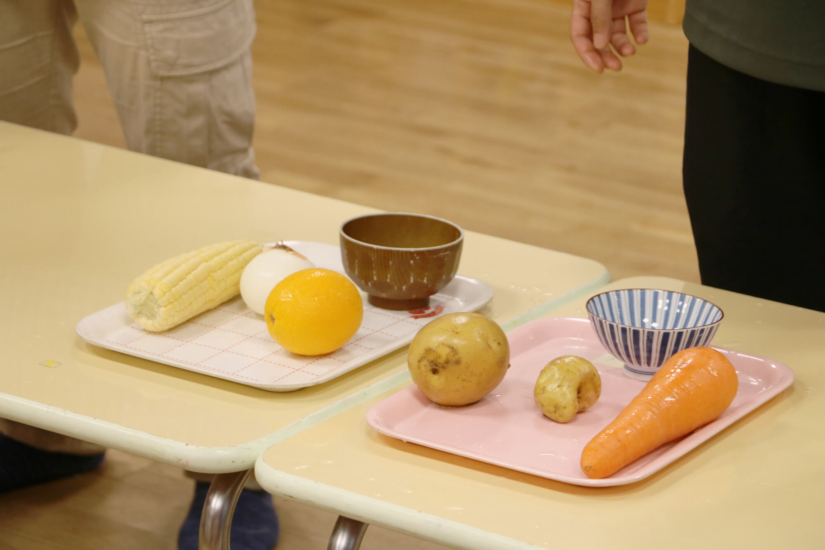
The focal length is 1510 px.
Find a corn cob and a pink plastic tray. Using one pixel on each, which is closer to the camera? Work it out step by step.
Corn cob: at (189, 285), depth ~ 141.8 cm
Pink plastic tray: at (542, 436), depth ~ 126.2 cm
Comparison: 126.2 < 141.8
Closer to the camera: pink plastic tray
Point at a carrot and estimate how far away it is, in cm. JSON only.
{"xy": [664, 409], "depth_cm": 123.4}
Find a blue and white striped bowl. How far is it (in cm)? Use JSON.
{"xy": [651, 326], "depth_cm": 140.8}
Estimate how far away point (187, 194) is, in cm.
178.1
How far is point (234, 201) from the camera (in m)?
1.766
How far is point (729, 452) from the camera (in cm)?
125.8
